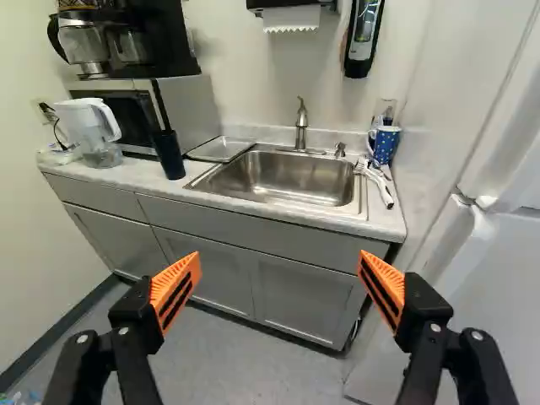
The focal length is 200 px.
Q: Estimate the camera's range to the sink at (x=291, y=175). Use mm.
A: The camera is 1058 mm from the sink at (x=291, y=175).
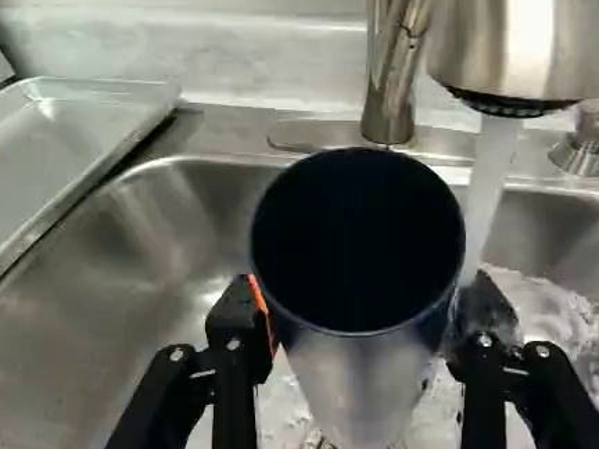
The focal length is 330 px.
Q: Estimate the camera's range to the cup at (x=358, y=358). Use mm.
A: The camera is 100 mm from the cup at (x=358, y=358).
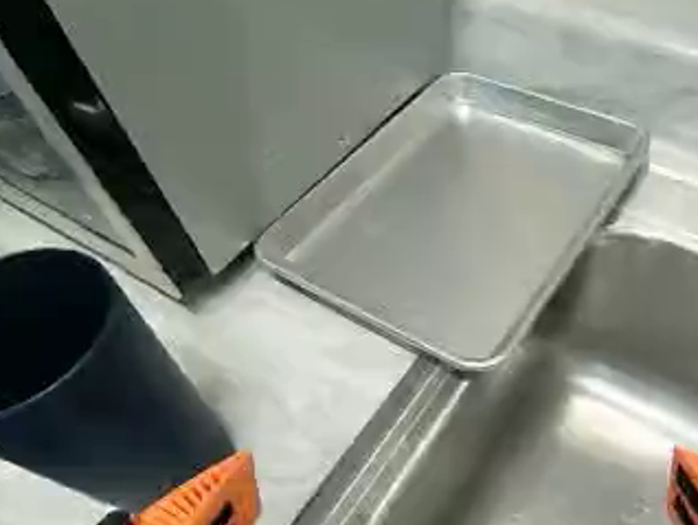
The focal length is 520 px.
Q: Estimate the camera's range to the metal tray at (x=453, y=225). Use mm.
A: The camera is 489 mm from the metal tray at (x=453, y=225).
